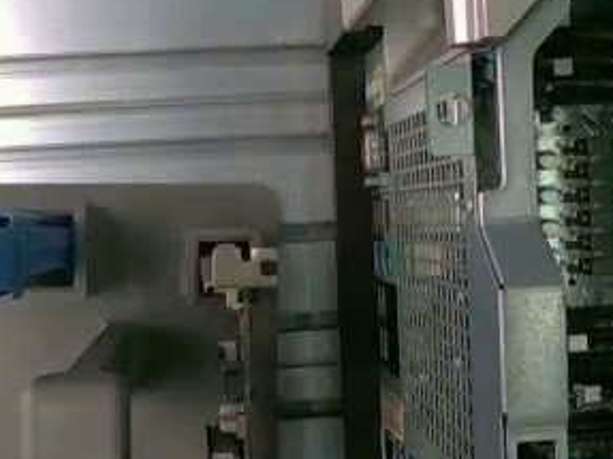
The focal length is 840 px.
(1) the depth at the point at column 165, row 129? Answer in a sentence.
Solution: The point at column 165, row 129 lies at roughly 37.2 cm from the camera.
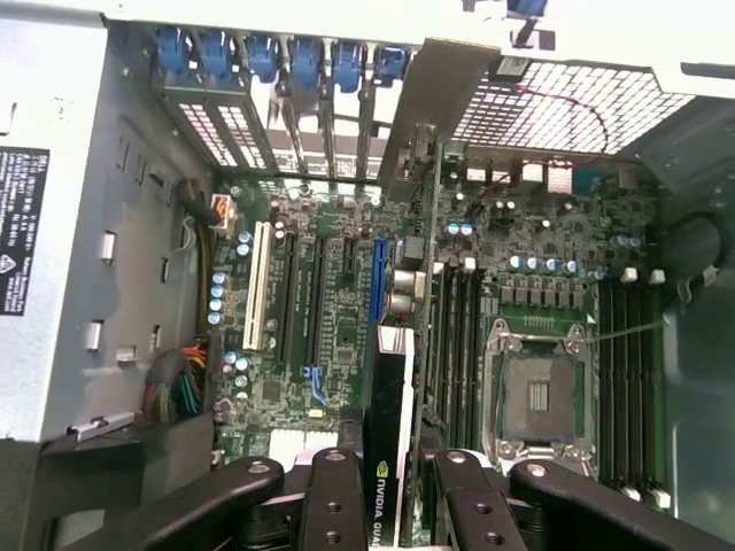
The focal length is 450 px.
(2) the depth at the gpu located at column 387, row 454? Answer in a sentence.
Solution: The gpu located at column 387, row 454 lies at roughly 12.5 cm from the camera.
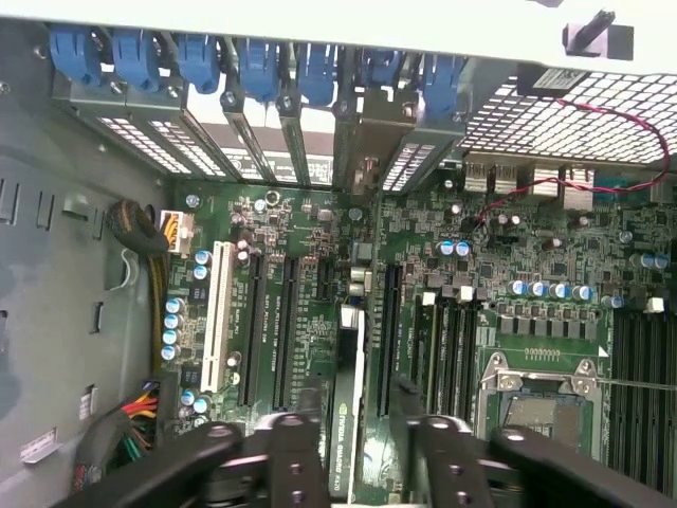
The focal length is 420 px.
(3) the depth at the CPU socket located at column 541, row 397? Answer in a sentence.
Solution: The CPU socket located at column 541, row 397 lies at roughly 25.0 cm from the camera.
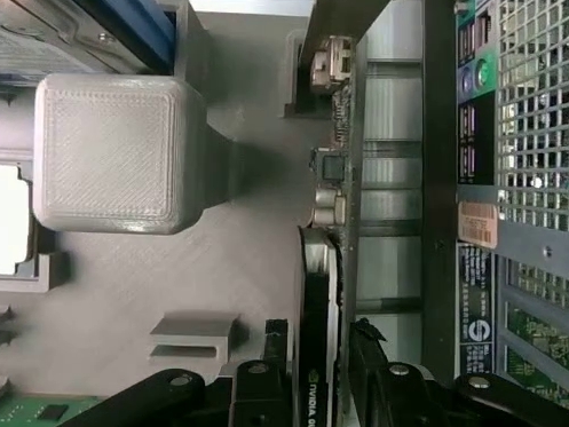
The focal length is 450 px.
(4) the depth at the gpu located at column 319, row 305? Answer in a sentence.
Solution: The gpu located at column 319, row 305 lies at roughly 13.4 cm from the camera.
